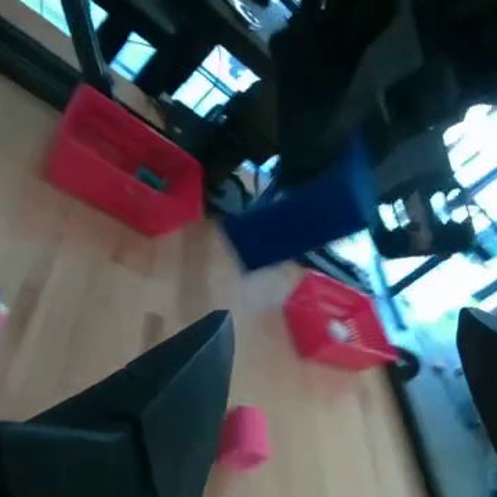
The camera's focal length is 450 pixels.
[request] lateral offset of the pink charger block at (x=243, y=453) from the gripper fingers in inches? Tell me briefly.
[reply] Probably 2.6 inches left.
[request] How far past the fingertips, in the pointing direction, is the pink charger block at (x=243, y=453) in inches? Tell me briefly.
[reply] Around 7.1 inches to go.
